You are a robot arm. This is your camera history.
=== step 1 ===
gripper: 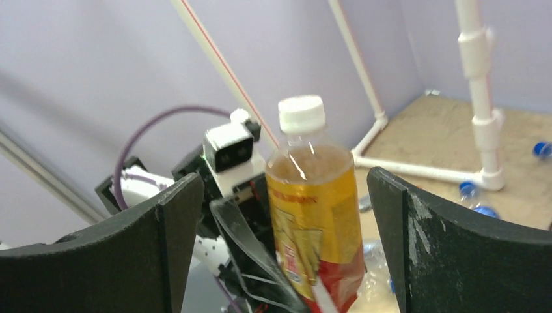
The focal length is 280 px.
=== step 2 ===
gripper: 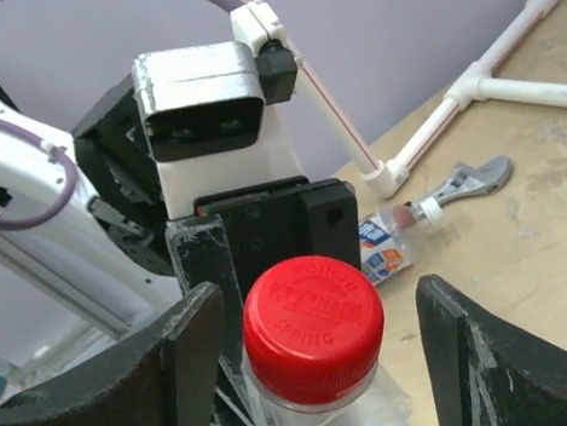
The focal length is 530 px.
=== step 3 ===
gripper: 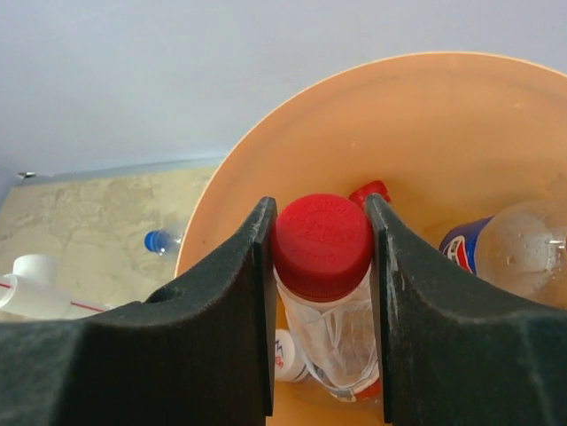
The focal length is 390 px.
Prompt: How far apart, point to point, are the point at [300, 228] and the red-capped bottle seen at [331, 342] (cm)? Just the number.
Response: 5

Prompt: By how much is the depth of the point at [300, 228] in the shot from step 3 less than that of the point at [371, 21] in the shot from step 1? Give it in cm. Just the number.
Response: 71

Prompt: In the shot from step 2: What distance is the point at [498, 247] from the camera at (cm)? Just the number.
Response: 60

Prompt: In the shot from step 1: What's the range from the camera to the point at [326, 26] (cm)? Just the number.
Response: 81

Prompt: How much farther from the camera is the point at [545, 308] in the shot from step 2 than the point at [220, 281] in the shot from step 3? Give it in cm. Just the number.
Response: 42

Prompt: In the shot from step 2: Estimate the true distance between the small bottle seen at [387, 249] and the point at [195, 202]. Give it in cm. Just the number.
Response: 47

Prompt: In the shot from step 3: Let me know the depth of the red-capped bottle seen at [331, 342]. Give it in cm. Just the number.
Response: 14

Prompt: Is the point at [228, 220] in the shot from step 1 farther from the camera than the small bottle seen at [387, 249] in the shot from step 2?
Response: No.

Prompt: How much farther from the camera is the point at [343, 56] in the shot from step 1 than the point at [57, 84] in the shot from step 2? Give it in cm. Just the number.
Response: 18

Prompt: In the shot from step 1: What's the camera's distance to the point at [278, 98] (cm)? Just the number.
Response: 80

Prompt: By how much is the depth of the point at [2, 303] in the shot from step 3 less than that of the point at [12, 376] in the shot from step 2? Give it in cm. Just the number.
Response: 42

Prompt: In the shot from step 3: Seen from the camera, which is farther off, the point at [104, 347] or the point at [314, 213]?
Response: point at [314, 213]

